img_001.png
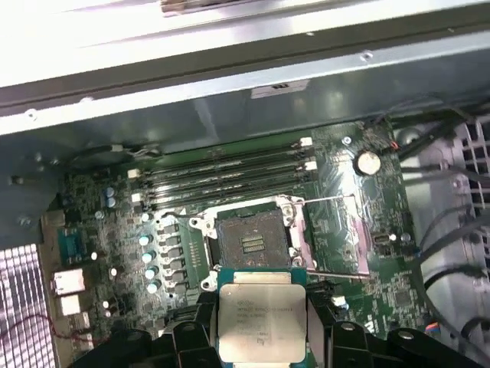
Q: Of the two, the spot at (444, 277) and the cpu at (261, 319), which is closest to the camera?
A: The cpu at (261, 319).
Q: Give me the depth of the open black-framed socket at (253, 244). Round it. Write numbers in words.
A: Ten inches.
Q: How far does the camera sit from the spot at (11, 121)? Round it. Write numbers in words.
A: Five inches.
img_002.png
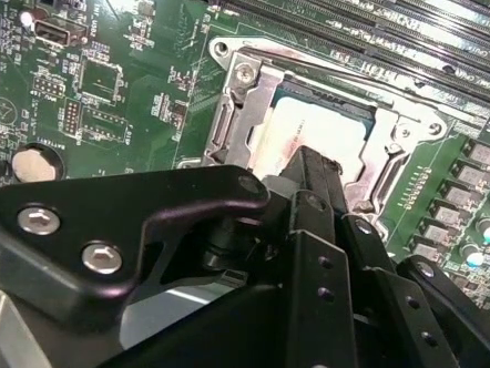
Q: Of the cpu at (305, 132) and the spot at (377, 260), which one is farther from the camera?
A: The cpu at (305, 132).
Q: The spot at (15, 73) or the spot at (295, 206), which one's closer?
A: The spot at (295, 206).
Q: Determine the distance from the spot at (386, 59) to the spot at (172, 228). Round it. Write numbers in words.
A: Five inches.
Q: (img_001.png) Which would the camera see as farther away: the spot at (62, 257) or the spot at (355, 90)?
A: The spot at (62, 257).
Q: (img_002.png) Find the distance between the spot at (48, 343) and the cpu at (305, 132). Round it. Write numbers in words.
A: Five inches.
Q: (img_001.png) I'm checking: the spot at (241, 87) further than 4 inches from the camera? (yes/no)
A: Yes.
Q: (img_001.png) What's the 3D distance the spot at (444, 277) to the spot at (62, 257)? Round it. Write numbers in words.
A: Fourteen inches.
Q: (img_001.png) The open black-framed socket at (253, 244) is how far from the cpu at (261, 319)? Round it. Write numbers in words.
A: Five inches.
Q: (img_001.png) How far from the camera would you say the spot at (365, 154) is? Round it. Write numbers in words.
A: Eleven inches.
